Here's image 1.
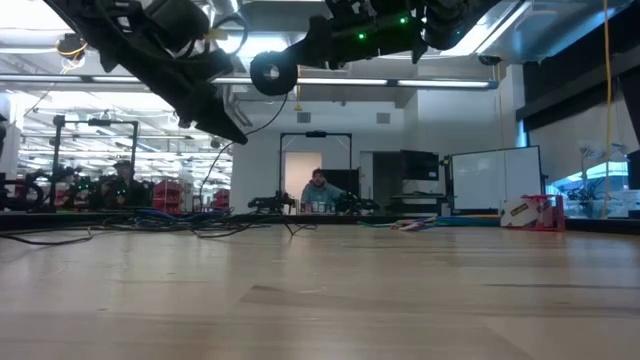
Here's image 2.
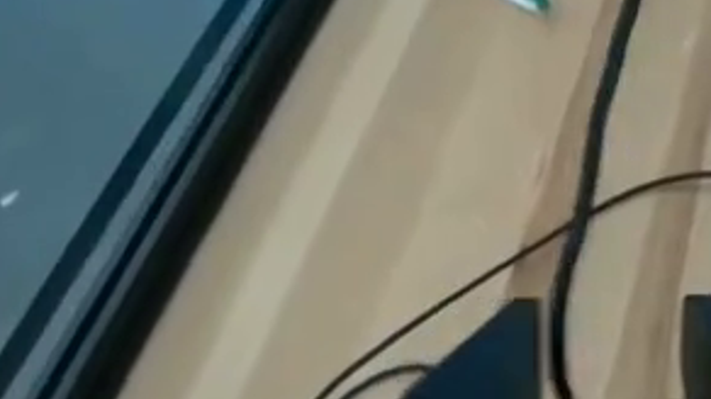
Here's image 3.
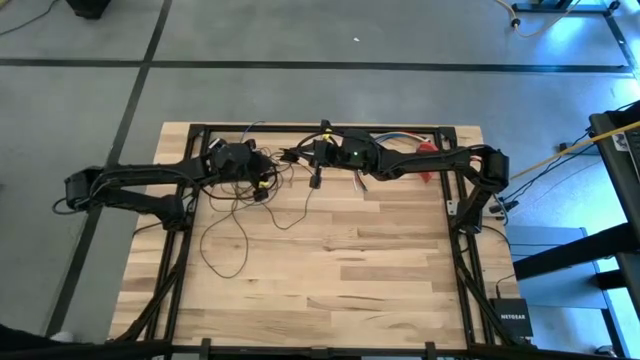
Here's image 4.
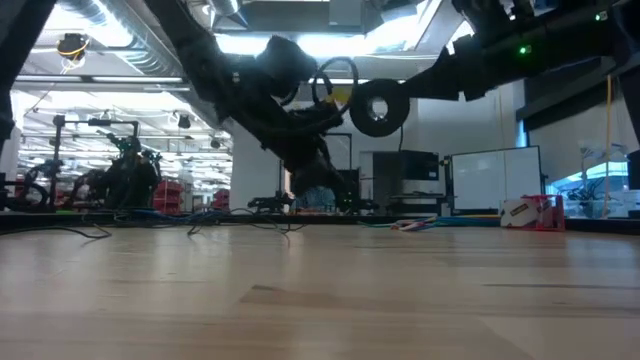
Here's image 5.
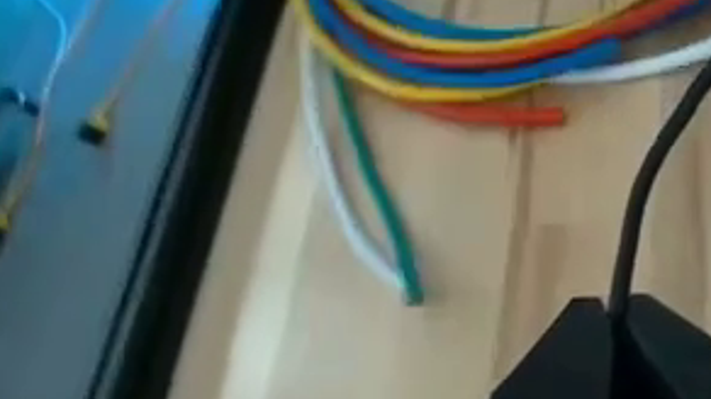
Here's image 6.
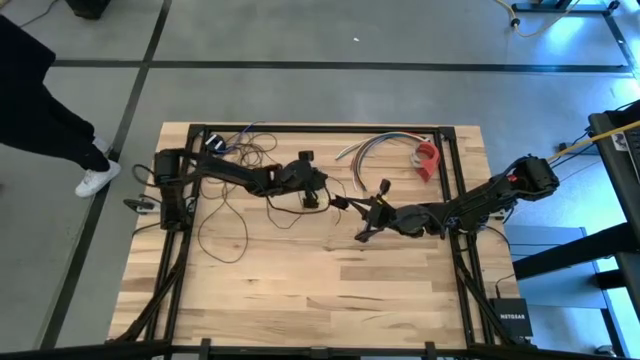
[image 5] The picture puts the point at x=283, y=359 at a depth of 0.9 ft.
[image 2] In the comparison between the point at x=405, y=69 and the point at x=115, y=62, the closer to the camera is the point at x=405, y=69.
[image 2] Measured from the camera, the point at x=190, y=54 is 6.3 ft away.
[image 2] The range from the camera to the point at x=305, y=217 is 1.1 ft.
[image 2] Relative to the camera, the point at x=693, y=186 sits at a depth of 0.9 ft.
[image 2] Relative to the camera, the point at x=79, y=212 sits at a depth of 5.8 ft.
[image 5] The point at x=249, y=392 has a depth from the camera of 0.9 ft.
